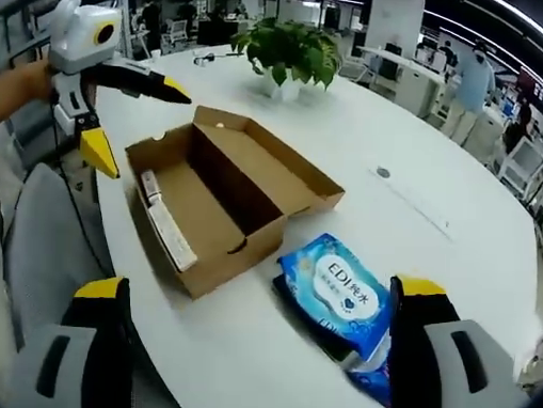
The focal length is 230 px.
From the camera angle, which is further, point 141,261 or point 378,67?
point 378,67

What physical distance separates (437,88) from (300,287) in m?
3.507

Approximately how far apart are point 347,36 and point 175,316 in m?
6.152

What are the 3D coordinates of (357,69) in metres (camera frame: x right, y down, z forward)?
(1.126, -1.656, 2.329)

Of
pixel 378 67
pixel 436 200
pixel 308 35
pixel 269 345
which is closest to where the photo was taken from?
pixel 269 345

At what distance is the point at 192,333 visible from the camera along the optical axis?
0.252m

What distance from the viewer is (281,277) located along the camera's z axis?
0.308m

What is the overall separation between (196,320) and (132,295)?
10.6 cm

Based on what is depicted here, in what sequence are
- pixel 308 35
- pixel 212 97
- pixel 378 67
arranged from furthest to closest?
pixel 378 67 → pixel 212 97 → pixel 308 35

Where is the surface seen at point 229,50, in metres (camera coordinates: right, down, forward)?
(-0.289, -1.091, 1.321)

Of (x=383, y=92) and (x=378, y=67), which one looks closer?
(x=383, y=92)

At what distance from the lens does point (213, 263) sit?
245 millimetres

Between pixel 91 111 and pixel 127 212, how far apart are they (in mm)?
264

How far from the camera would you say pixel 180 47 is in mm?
4042

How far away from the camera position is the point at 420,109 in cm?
236.9

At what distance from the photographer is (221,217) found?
15.02 inches

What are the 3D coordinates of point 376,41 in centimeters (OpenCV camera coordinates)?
(254.6, -371.1, 382.8)

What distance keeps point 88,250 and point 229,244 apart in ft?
0.854

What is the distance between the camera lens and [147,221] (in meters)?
0.359

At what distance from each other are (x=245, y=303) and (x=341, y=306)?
129 mm

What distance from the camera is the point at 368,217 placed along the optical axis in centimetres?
41.4

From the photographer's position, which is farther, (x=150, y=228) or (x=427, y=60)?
(x=427, y=60)

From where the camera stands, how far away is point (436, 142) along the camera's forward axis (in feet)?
2.214
